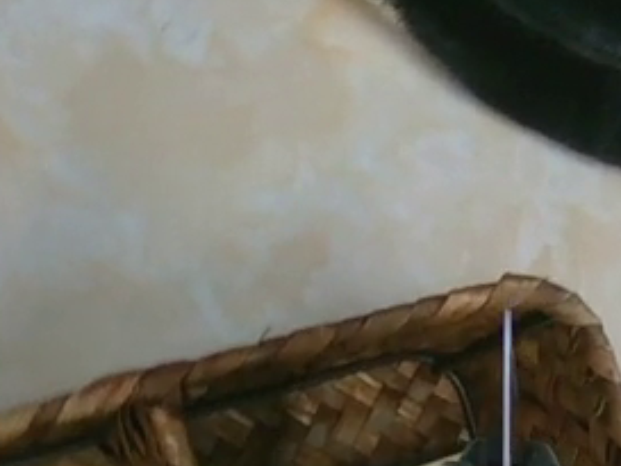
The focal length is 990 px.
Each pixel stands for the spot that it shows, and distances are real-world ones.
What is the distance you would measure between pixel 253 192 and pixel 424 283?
55 millimetres

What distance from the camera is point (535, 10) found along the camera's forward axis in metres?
0.248

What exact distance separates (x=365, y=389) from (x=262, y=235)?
0.051 meters

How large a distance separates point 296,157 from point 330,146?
0.011 m

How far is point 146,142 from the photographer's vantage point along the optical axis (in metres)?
0.279

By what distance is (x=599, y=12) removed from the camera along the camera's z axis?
23.9cm

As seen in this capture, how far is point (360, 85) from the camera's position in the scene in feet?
1.003

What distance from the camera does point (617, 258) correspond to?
1.039 feet

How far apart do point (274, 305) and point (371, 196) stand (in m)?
0.046

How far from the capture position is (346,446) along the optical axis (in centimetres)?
26.7

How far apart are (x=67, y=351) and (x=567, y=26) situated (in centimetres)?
14.8

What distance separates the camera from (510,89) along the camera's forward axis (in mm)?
305

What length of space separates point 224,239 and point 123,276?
0.028 meters

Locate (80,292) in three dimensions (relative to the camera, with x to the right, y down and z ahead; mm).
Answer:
(-56, 16, 262)

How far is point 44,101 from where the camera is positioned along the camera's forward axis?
275 millimetres

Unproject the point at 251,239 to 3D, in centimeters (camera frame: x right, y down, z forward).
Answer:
(-1.5, 0.2, 27.9)

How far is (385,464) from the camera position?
0.880 feet

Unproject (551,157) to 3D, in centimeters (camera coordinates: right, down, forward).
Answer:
(8.0, -2.5, 32.0)
